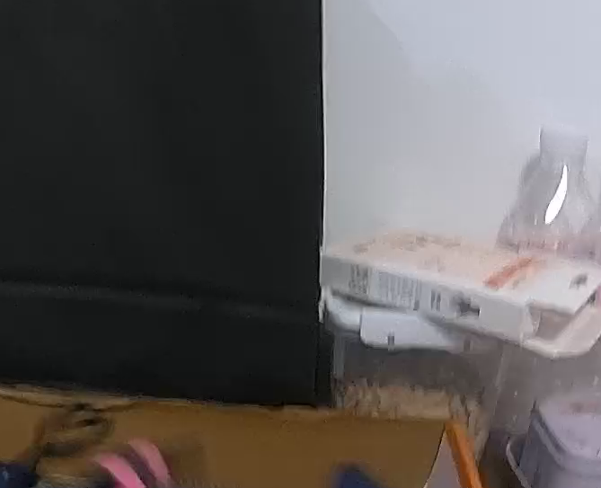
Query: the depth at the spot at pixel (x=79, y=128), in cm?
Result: 34.8 cm.
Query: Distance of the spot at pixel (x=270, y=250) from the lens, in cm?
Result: 34.9 cm.
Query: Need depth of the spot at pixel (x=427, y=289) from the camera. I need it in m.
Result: 0.348 m.
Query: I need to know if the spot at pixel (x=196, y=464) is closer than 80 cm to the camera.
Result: Yes.
